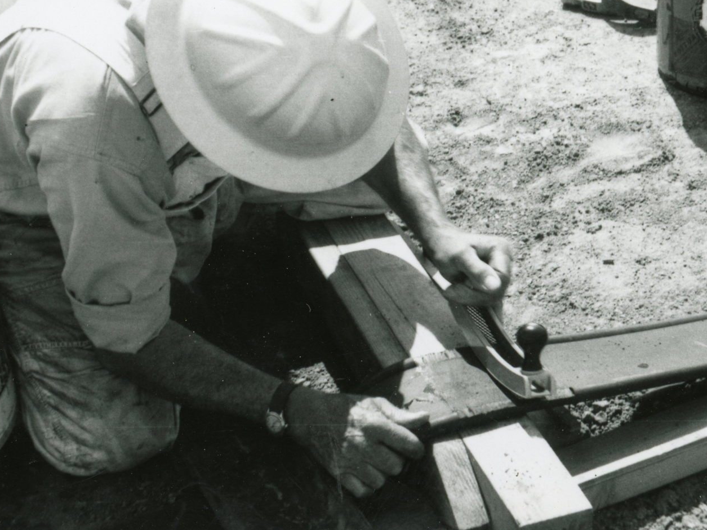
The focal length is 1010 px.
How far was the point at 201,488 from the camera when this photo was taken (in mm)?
2432

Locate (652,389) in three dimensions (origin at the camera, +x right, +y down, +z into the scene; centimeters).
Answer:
(81, 34, 268)

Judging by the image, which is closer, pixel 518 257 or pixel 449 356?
pixel 449 356

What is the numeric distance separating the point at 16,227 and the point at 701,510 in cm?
187

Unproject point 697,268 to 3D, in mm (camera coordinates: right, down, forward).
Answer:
(1082, 11, 3107)

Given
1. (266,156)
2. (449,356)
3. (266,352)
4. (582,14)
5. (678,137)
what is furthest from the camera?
(582,14)

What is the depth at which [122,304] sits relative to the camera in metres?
2.31

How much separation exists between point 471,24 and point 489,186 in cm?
129

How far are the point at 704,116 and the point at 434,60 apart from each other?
3.92 ft

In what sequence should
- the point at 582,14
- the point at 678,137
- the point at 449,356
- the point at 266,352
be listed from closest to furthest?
the point at 449,356 < the point at 266,352 < the point at 678,137 < the point at 582,14

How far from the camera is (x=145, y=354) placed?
2.38 m

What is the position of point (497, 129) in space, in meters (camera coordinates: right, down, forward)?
(0.56, -0.53, 3.92)

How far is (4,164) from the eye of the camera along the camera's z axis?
2549mm

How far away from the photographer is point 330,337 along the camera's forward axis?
10.0 feet

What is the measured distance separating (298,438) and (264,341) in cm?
87

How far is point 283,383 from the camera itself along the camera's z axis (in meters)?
2.32

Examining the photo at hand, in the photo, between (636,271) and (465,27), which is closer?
(636,271)

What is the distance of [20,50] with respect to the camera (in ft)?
7.59

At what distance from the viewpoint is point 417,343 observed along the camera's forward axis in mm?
2580

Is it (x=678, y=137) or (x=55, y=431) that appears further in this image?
(x=678, y=137)

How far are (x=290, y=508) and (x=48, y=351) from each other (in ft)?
2.70

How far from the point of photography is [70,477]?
8.85 ft

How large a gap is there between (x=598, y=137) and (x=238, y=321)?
5.17 ft
